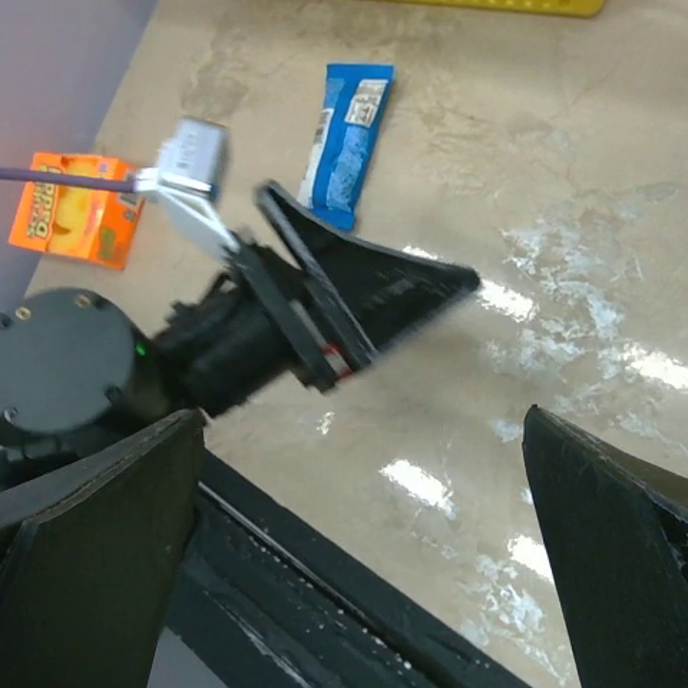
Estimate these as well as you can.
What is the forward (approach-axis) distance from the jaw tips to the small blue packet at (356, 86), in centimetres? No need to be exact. Around 38 cm.
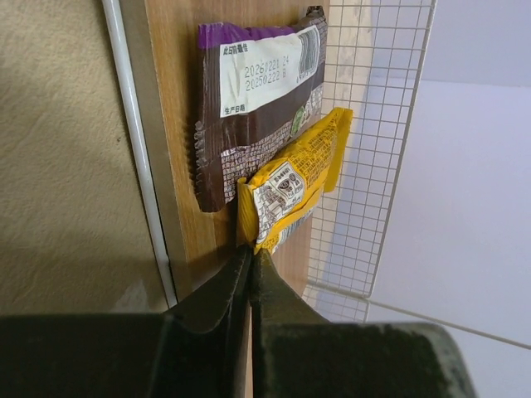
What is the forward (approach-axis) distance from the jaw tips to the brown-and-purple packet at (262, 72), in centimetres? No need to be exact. Around 3 cm.
